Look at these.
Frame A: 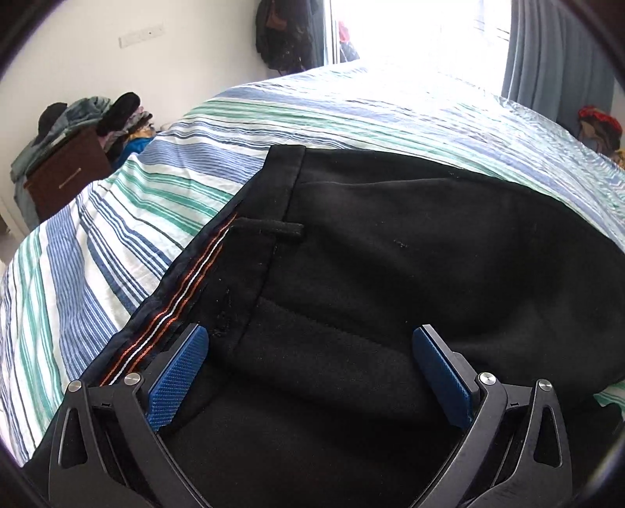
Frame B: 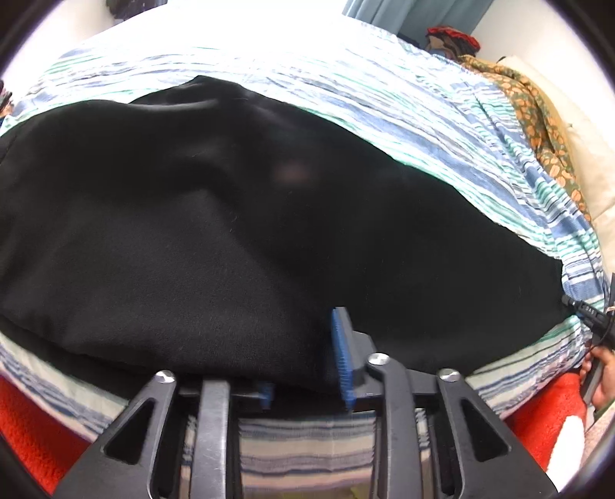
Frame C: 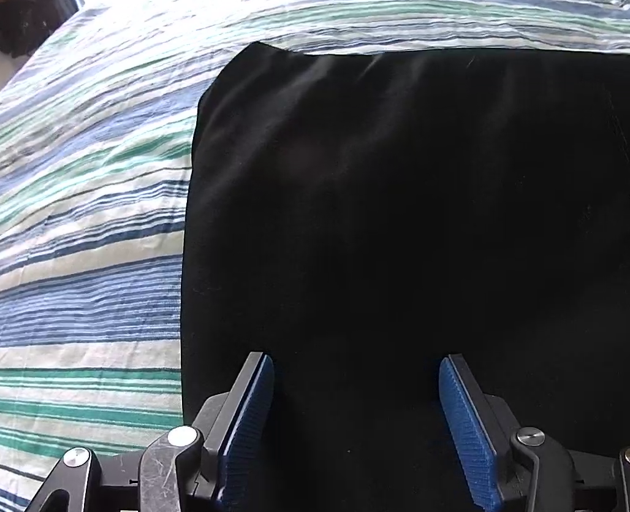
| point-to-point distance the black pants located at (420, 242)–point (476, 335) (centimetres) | 4 |
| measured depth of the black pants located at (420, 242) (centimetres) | 14 |
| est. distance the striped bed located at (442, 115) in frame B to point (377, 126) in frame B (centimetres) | 33 |
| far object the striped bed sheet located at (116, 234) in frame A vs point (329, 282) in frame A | striped bed sheet located at (116, 234) in frame A |
